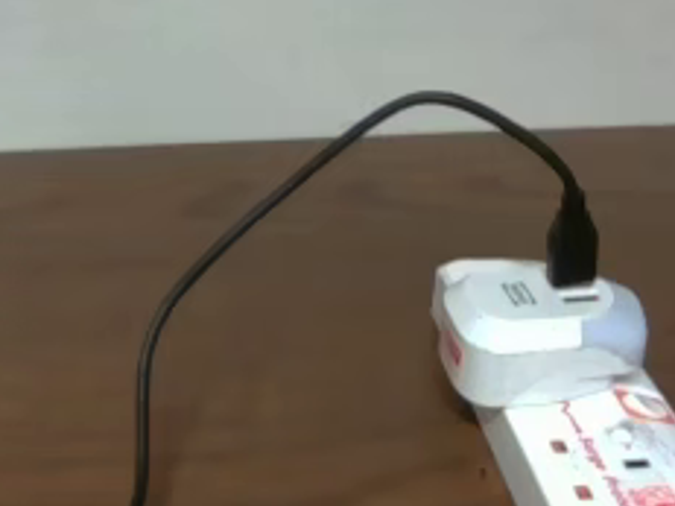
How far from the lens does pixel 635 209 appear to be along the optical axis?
21.75 inches

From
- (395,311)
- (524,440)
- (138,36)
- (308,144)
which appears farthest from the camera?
(308,144)

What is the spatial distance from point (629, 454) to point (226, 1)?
1.214ft

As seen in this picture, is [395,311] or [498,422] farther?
[395,311]

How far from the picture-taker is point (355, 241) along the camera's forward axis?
510 mm

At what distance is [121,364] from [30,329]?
5.3 cm

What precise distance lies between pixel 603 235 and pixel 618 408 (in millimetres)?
188

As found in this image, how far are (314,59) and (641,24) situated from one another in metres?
0.206

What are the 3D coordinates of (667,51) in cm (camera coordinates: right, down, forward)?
(20.6, -12.7, 64.0)

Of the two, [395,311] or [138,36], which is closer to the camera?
[395,311]

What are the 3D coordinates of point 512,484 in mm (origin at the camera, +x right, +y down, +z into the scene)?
(61, 82, 343)

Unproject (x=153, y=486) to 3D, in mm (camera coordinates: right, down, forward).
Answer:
(-69, 87, 343)

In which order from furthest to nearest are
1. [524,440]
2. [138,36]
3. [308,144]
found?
[308,144]
[138,36]
[524,440]

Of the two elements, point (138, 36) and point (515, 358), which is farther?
point (138, 36)

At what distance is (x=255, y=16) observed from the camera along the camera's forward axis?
586 millimetres

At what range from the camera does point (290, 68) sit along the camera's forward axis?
1.986ft

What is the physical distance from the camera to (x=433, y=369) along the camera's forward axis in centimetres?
41.2

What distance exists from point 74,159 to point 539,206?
284 mm

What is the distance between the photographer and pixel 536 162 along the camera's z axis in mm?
601

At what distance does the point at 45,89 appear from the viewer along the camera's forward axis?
584 mm

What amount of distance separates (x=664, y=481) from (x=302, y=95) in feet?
1.201

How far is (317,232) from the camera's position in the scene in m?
0.518

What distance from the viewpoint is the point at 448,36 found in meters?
0.612
